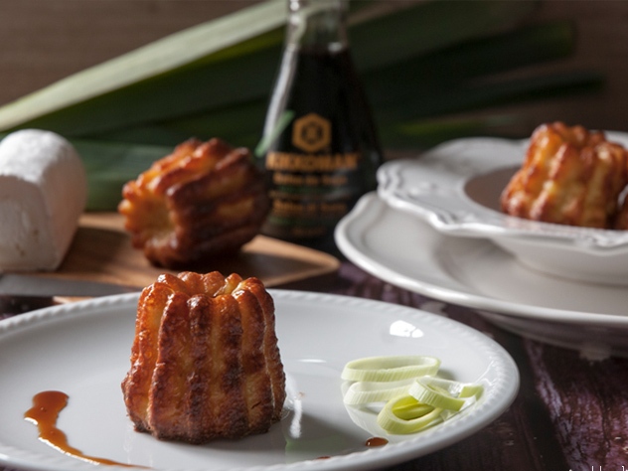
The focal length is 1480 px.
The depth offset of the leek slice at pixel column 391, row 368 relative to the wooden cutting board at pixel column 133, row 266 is -16.8 cm.
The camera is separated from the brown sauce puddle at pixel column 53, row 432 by 41.6 cm.
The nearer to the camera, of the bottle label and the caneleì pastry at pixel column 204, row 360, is the caneleì pastry.
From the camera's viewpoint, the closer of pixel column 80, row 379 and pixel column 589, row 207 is pixel column 80, row 379.
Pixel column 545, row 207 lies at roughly 57.2 cm from the camera.
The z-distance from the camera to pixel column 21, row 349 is 45.9 cm.
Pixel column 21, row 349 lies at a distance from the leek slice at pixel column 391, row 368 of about 11.5 cm.
